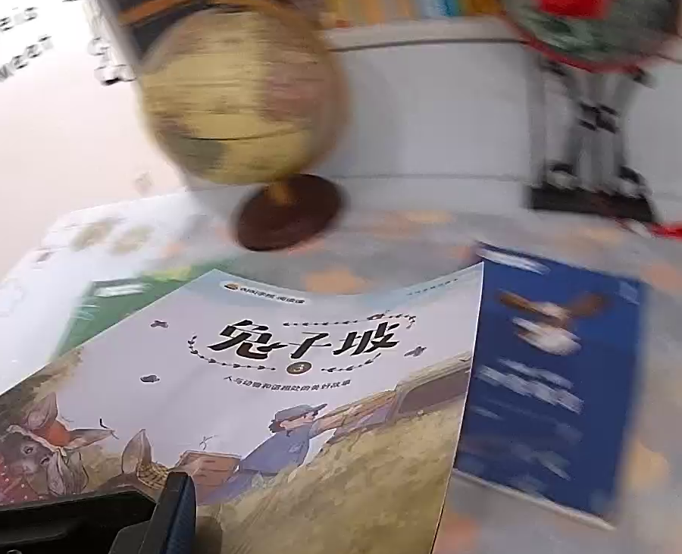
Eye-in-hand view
Can you estimate how far the spot at pixel <530, 504> is from the spot at pixel <183, 145> in cm? Round it.
39 cm.

So how far away from us is the spot at pixel <8, 233> in this picture in cm? Round it.
137 cm.

Is the distance from the camera to the spot at pixel <600, 190> smaller than the distance from the camera to the spot at pixel <175, 396>?
No.

What is the depth value of the spot at pixel <183, 145> in cm? Round it.
40 cm.

Verify: the spot at pixel <442, 82> has smaller depth from the camera than the spot at pixel <208, 126>.
No.

Checking: how far is the spot at pixel <530, 504> from my camera right now in cm? Round it.
24 cm.

Estimate the true distance between the spot at pixel <208, 126> and the spot at pixel <442, 82>. Use cm. Round it.
26 cm.

